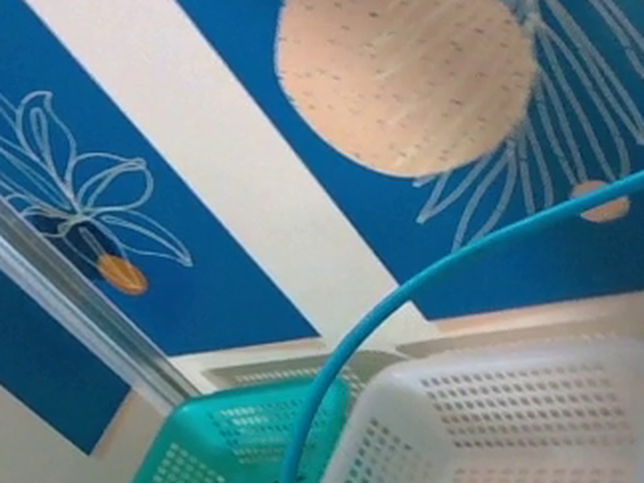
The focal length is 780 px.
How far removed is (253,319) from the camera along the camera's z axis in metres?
0.794

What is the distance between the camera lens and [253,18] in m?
0.523

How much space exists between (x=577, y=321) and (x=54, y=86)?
464 mm

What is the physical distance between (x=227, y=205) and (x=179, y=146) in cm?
6.8

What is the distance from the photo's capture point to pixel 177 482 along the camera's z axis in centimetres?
84.0

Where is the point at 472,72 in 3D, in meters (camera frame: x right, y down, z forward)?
(0.091, -0.103, 0.490)

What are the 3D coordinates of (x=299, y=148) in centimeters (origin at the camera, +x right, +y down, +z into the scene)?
(-1.8, -7.0, 59.3)

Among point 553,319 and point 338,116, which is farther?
point 553,319

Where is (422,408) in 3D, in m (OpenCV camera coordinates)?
(0.089, 0.150, 0.702)

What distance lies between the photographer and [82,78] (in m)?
0.629

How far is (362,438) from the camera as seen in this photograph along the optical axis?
672mm

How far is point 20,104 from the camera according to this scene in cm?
68.3

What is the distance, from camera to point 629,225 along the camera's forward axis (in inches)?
20.89

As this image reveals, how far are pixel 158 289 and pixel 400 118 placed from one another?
38.8 cm

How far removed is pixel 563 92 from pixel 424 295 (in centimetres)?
23.7

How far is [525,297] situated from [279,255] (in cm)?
21.5

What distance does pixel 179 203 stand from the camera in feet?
2.291

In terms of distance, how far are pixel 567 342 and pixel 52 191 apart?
1.635 ft

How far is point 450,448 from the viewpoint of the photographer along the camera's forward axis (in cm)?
71.2

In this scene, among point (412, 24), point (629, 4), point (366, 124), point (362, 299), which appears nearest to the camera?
point (629, 4)

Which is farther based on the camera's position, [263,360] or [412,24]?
[263,360]

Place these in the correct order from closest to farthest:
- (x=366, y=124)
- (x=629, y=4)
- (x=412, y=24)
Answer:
(x=629, y=4)
(x=412, y=24)
(x=366, y=124)

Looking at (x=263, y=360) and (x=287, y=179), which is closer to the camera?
(x=287, y=179)
